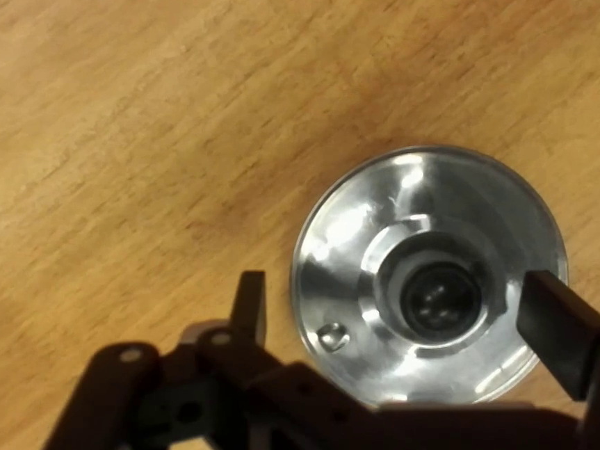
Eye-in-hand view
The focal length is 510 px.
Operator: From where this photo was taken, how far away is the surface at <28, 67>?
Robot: ~0.183 metres.
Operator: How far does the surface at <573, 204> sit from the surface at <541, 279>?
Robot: ~0.046 metres.
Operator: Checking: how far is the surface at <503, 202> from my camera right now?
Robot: ~0.170 metres.
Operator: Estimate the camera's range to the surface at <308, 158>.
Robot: ~0.182 metres.
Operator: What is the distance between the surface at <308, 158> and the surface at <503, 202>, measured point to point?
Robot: ~0.068 metres.
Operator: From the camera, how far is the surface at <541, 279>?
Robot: ~0.150 metres.
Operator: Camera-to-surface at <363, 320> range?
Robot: ~0.174 metres.
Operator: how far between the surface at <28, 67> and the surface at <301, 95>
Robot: ~0.097 metres.
